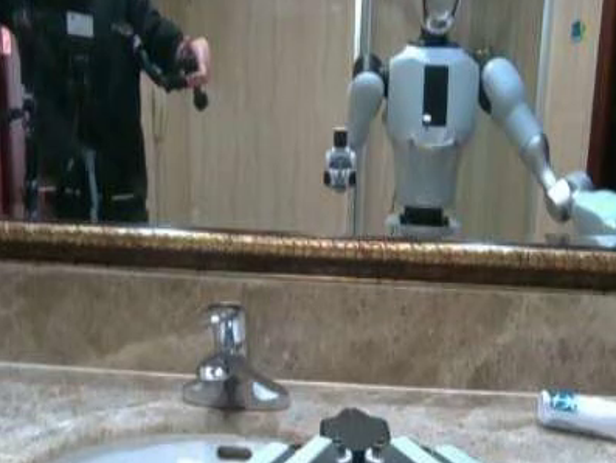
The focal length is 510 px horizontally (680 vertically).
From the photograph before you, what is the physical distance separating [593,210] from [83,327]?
998 millimetres

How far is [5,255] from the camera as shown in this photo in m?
0.688

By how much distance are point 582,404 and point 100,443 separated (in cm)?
56.1

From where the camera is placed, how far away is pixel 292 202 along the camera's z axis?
6.970 ft

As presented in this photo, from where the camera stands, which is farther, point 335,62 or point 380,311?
point 335,62

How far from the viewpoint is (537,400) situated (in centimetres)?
65.0

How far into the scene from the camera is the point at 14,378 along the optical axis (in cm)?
65.7

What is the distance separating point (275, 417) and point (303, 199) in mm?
1544

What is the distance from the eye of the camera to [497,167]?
2.100 metres

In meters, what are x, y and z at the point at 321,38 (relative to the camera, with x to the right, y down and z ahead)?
(0.062, -0.598, 2.134)

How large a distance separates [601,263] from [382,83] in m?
0.721

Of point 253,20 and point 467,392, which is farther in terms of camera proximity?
point 253,20

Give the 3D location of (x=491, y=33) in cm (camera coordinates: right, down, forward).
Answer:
(77.0, -61.7, 211.5)

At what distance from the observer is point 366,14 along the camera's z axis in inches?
83.67

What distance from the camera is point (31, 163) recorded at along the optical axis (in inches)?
45.78

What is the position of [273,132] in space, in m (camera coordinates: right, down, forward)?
(-0.137, -0.301, 2.123)

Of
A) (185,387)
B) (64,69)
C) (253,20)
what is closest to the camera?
(185,387)

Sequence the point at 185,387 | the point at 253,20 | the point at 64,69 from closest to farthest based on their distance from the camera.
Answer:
1. the point at 185,387
2. the point at 64,69
3. the point at 253,20

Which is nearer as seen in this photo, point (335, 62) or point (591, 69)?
point (591, 69)

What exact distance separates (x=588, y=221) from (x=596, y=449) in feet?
2.007

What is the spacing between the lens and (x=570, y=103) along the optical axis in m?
1.592

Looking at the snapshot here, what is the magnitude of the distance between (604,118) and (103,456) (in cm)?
143.0

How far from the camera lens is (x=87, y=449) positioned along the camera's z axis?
556 millimetres
